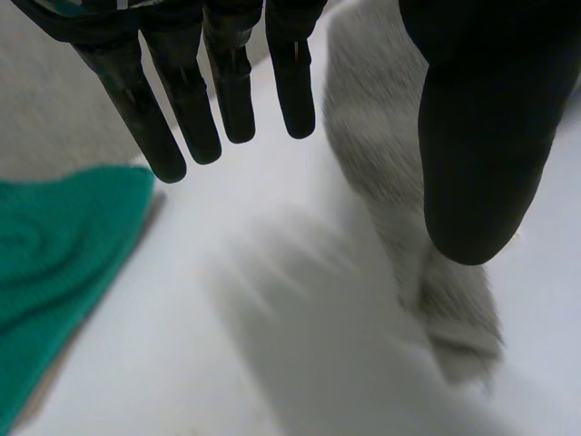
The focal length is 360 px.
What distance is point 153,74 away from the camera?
24.47 inches

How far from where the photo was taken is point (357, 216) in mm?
245

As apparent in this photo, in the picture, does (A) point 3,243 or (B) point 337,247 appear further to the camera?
(A) point 3,243

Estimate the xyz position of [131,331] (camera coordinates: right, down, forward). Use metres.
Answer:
(-0.124, 0.086, 0.273)

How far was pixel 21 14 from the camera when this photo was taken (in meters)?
0.52

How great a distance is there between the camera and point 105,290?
333 mm

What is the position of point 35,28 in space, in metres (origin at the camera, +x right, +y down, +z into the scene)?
(-0.382, -0.288, 0.529)

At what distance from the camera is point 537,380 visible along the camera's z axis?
13.9cm

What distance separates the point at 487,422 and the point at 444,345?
0.03 m

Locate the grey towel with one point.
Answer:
(381, 136)

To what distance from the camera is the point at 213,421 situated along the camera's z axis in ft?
0.60

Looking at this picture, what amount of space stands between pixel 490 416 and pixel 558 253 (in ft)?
0.28

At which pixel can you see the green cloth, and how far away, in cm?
(54, 255), 30.7 cm

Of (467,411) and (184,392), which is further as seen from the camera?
(184,392)

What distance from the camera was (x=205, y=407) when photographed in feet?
0.63

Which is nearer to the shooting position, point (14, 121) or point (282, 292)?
point (282, 292)

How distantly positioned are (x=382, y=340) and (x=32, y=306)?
0.28 metres

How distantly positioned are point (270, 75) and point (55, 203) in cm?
38.8

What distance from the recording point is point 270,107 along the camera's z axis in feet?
1.56
